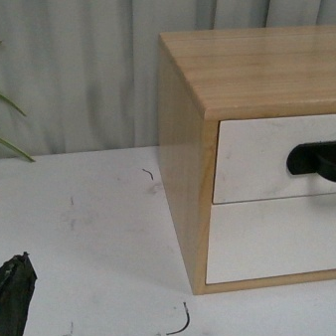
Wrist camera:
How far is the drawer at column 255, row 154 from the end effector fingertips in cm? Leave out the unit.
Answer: 23.7
